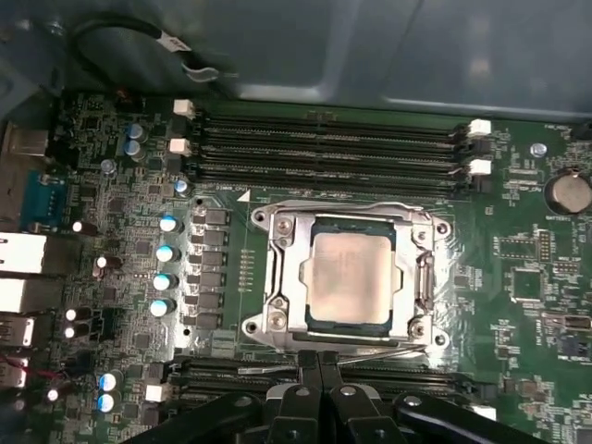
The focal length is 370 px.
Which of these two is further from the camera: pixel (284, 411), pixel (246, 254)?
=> pixel (246, 254)
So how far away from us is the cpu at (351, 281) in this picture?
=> 7 in
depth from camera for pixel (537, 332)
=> 7 in
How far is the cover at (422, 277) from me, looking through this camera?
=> 7 in
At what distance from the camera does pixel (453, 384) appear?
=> 7 in
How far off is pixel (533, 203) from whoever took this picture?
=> 8 in
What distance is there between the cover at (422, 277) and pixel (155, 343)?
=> 5 in
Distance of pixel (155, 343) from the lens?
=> 7 in
